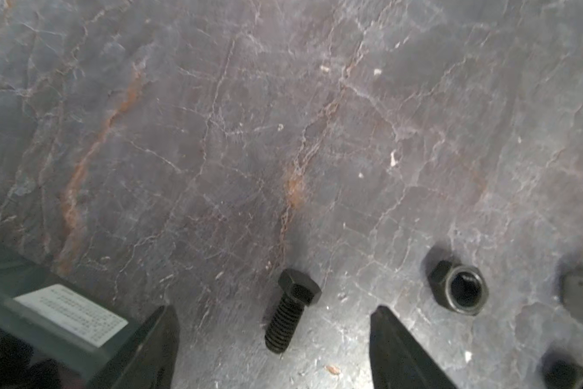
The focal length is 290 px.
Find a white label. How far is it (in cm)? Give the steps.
Pixel: (70, 313)
Endpoints: (33, 291), (113, 335)
Size in the image = sqrt((113 - 33)**2 + (335 - 291)**2) = 91 px
Real size ~ 3.5 cm
Distance from the camera = focal length * real size / size in the image = 290 * 3.5 / 91 = 11.2 cm
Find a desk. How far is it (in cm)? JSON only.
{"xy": [255, 88], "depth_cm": 16.0}
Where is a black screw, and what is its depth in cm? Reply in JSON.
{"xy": [288, 313], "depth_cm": 12.8}
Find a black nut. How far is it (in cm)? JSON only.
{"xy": [459, 288], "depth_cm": 13.8}
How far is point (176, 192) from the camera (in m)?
0.15
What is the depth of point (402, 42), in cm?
16.8
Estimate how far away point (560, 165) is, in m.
0.16
